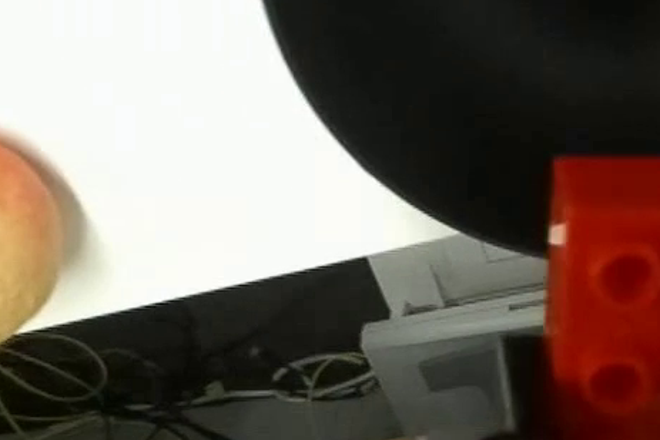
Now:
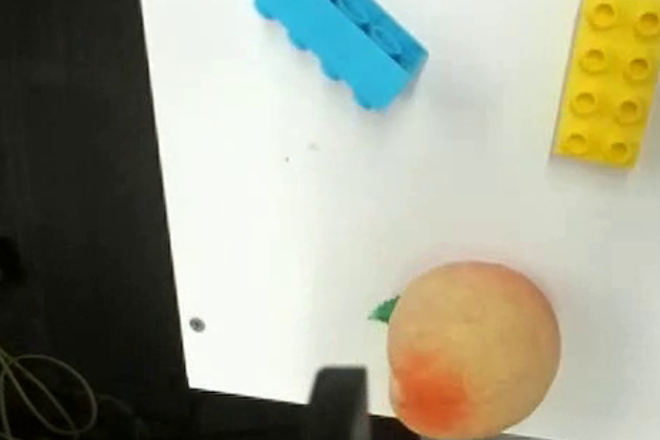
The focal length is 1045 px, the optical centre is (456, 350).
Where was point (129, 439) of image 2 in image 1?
[147, 382]
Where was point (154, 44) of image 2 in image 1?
out of view
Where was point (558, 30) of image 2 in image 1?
out of view
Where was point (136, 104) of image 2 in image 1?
out of view
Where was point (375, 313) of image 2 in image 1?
out of view
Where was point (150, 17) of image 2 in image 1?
out of view
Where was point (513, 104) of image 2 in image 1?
out of view
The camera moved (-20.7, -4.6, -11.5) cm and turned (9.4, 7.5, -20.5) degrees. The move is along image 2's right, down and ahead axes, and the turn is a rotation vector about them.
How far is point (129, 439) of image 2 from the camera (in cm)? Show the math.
In image 1: (147, 382)
Lens distortion: small
With the camera's turn undone = (147, 382) rotated by (-9.4, -7.5, 20.5) degrees = (-32, 415)
Disparity in x = -32 - 129 = -161 px
Pixels from centre = -32 - 456 = -488 px
Depth = (focal length · move right - pixels from centre · move ahead) / disparity = (1045 · (-20.7) - (-488) · (-11.5)) / (-161) = (-21631.5 - 5612) / (-161) = -27243.5 / (-161) = 169.2 cm
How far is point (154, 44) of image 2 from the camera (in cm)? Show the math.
In image 1: out of view, so can't triangulate
Estimated depth ≈ 43.2 cm
